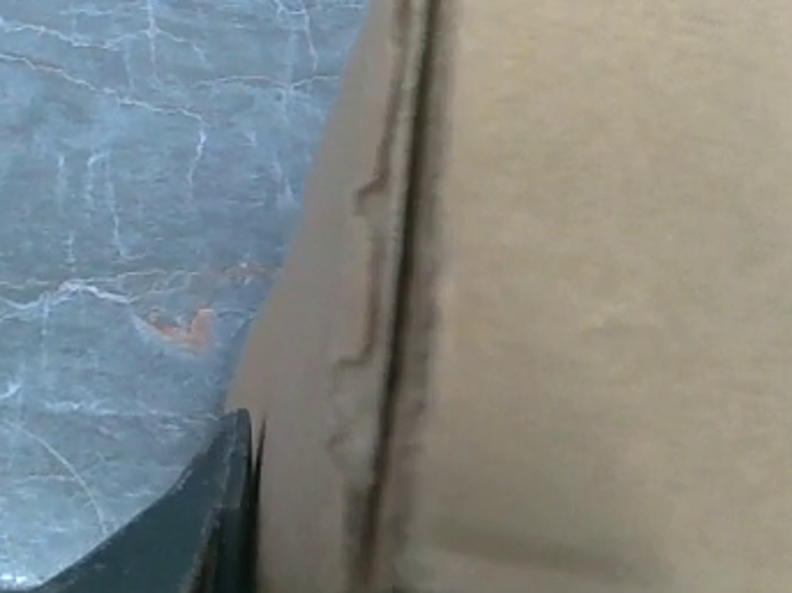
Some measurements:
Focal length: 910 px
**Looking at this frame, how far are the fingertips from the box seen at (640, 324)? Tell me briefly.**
The Euclidean distance from the gripper fingertips to the box seen at (640, 324) is 0.081 m.

